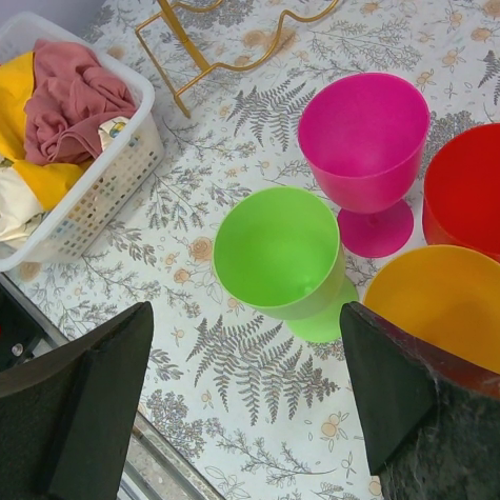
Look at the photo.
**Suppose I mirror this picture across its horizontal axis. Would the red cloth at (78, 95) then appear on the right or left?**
left

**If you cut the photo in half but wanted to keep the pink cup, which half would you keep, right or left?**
right

